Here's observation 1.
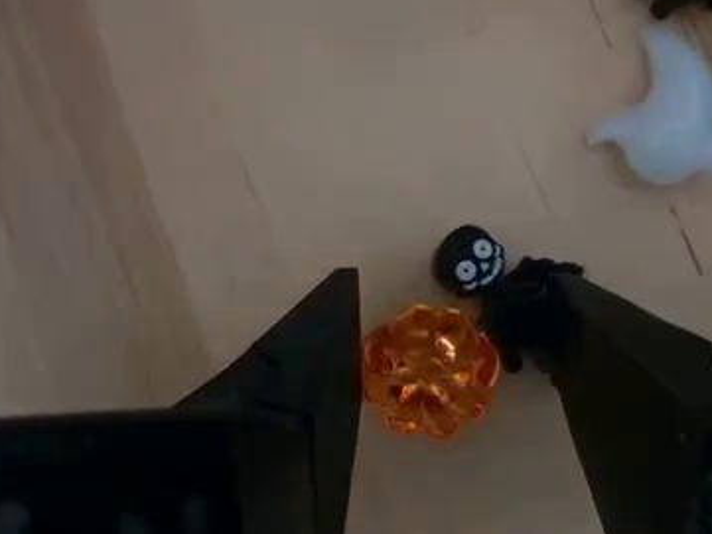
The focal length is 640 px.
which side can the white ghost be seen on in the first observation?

right

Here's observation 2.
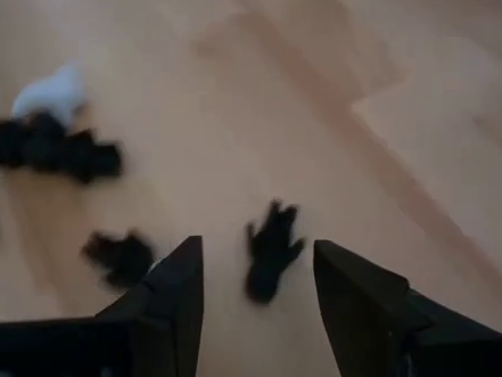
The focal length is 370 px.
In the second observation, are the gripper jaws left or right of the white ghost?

right

